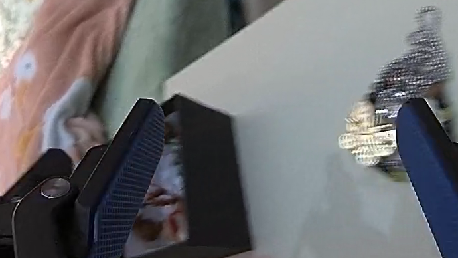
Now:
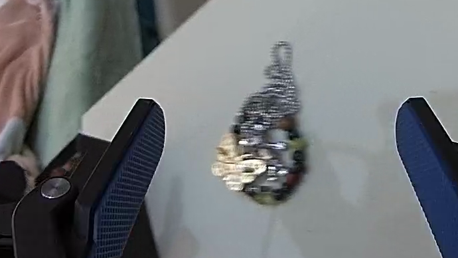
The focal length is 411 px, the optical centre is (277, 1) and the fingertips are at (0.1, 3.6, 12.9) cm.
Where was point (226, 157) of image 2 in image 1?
[358, 127]
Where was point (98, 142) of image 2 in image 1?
[196, 104]
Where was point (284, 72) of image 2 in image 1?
[431, 38]
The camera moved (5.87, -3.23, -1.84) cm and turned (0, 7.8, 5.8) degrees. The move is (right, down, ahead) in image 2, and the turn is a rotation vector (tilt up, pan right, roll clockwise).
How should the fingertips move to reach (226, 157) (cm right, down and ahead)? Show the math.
Same point in image 1: (358, 127)
Lens distortion: too large to triangulate
Depth by eye ≈ 26.3 cm
Right of the camera ≈ -3.5 cm
Down from the camera ≈ 10.6 cm
Offset = (right, down, depth) − fingertips = (-3.5, 10.6, 26.3) − (0.1, 3.6, 12.9) = (-3.6, 7.0, 13.4) cm
If I closed now, would that point be between the fingertips? no
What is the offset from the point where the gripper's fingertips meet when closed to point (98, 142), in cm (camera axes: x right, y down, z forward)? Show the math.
Same point in image 1: (196, 104)
Lens distortion: too large to triangulate
Depth by eye ≈ 31.0 cm
Right of the camera ≈ -15.2 cm
Down from the camera ≈ 12.0 cm
Offset = (right, down, depth) − fingertips = (-15.2, 12.0, 31.0) − (0.1, 3.6, 12.9) = (-15.3, 8.4, 18.1) cm
If I closed now, would that point be between the fingertips? no
